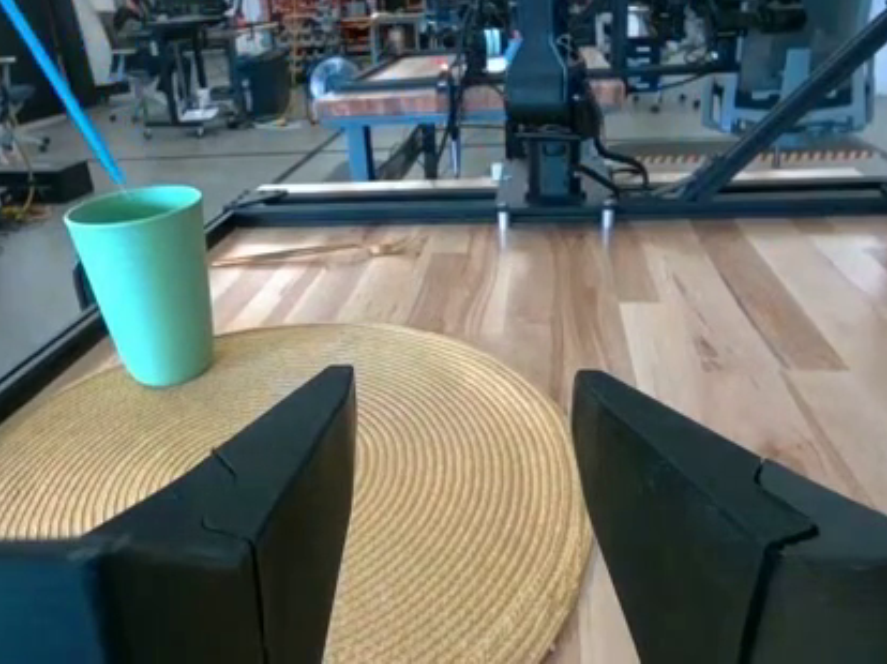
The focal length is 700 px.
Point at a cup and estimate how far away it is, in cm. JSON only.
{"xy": [136, 228], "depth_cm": 41.6}
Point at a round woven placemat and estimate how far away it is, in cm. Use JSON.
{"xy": [468, 536], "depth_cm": 32.4}
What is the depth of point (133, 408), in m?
0.450
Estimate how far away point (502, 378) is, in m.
0.449
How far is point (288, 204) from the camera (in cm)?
83.8
